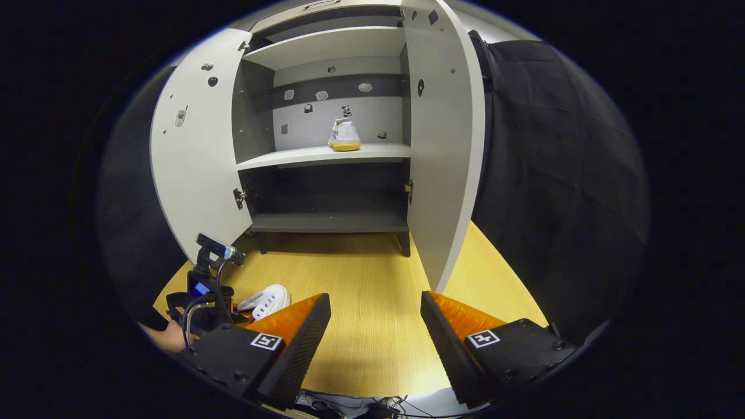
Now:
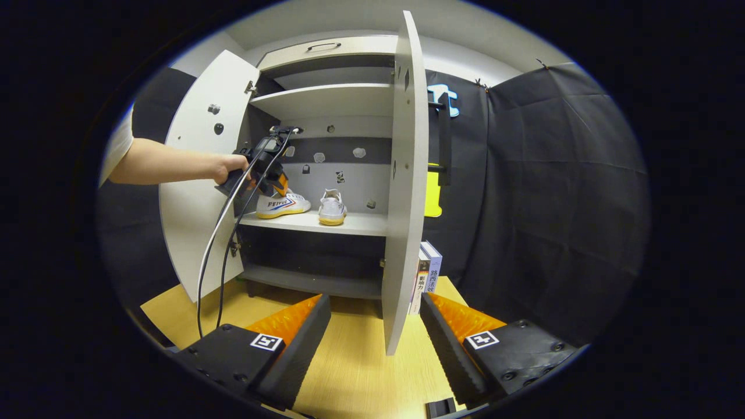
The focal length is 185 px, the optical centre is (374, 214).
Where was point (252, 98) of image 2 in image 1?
[246, 53]
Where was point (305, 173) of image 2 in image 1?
[307, 112]
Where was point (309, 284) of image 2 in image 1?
[327, 223]
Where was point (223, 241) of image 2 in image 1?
[227, 195]
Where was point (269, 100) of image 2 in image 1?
[264, 52]
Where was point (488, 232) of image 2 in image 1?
[498, 170]
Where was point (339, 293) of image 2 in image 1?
[361, 228]
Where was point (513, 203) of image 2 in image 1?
[522, 143]
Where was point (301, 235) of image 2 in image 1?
[311, 173]
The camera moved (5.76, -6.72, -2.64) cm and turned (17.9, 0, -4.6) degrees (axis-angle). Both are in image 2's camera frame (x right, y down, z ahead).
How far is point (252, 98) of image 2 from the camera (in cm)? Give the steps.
In image 1: (246, 53)
Lens distortion: too large to triangulate
Estimated depth ≈ 39.7 cm
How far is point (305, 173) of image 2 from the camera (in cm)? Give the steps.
In image 1: (307, 112)
Lens distortion: too large to triangulate
Estimated depth ≈ 69.0 cm
